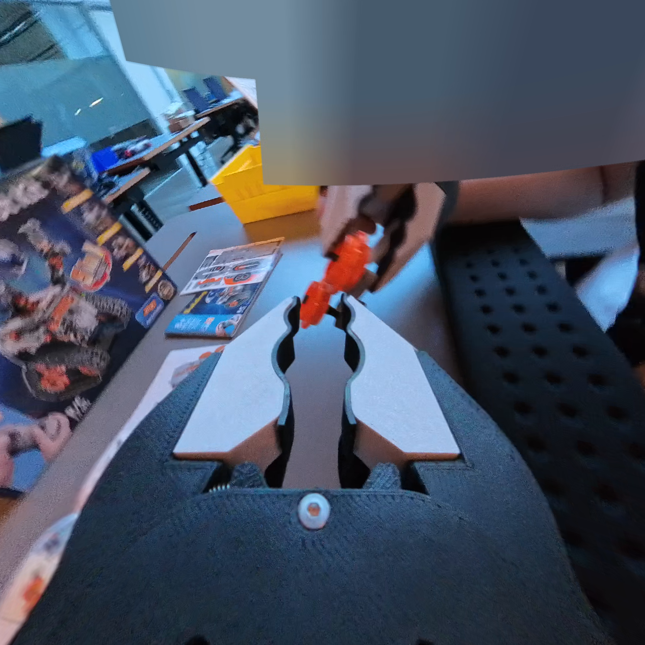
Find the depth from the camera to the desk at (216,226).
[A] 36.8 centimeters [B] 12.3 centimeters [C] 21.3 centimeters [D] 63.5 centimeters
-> [D] 63.5 centimeters
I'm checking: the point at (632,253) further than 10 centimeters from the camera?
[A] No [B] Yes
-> [B] Yes
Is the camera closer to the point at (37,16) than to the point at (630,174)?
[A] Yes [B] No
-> [B] No
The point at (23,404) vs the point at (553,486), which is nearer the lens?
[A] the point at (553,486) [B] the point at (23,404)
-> [A] the point at (553,486)
